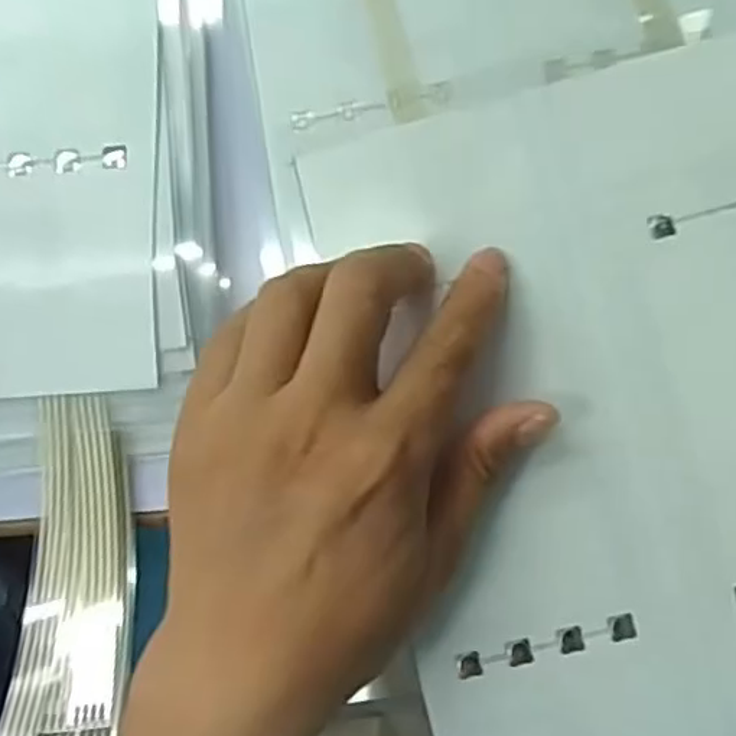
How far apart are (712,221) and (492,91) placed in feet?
0.287

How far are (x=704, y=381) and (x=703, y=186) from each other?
6.6 cm

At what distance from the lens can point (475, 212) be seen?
281 mm

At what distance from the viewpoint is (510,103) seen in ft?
0.943

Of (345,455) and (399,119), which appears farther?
(399,119)

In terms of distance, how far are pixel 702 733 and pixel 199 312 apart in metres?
0.209

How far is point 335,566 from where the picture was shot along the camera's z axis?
8.48 inches

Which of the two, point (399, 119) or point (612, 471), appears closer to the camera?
point (612, 471)

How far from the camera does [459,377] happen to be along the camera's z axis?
0.237m

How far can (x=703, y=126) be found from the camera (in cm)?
27.3

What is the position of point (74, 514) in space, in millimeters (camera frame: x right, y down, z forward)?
(-93, 48, 265)

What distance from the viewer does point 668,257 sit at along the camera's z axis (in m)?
0.265

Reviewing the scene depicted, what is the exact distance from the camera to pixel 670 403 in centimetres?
25.4

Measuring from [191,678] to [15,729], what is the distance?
0.187ft

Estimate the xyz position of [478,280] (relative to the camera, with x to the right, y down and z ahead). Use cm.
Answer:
(3.5, -2.6, 25.6)

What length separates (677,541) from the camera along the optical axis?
24.8 cm

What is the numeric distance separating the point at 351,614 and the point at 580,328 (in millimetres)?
120

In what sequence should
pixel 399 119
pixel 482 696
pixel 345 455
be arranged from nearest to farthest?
pixel 345 455, pixel 482 696, pixel 399 119

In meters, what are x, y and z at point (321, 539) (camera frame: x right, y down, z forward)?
(-0.012, 0.047, 0.217)

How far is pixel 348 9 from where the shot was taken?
30.2 centimetres

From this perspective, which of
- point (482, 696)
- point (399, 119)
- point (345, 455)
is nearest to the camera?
point (345, 455)
